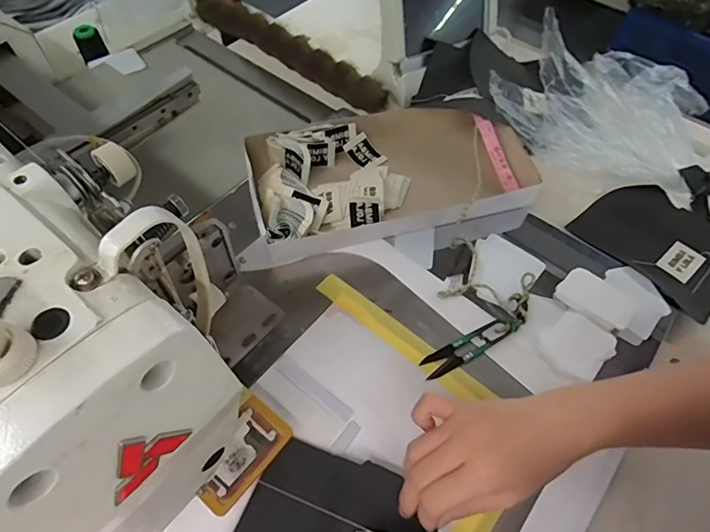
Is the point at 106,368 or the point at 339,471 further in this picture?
the point at 339,471

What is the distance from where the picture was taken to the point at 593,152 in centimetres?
52.5

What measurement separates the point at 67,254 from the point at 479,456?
0.26 meters

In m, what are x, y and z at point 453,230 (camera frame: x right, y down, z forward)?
(0.108, -0.039, 0.513)

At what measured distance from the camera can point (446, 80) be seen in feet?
2.16

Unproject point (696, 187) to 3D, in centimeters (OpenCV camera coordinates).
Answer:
(38.3, -8.9, 52.4)

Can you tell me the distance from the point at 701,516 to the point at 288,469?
34.3 centimetres

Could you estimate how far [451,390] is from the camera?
16.51 inches

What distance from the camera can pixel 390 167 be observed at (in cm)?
56.8

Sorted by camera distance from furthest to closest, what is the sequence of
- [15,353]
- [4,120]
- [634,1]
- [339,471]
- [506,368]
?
1. [634,1]
2. [4,120]
3. [506,368]
4. [339,471]
5. [15,353]

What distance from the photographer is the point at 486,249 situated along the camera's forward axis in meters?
0.51

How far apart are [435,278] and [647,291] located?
22.3 centimetres

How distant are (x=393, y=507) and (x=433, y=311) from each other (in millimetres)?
186

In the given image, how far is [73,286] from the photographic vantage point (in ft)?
0.57

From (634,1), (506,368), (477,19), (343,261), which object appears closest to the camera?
(506,368)

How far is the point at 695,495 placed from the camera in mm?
393

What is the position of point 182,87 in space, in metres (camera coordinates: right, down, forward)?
(-0.202, -0.210, 0.548)

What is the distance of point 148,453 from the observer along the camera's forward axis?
19.2 cm

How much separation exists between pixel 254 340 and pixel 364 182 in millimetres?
223

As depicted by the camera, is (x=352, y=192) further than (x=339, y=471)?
Yes

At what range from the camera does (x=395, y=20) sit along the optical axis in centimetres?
57.6

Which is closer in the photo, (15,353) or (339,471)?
(15,353)

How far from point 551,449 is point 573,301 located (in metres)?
0.19
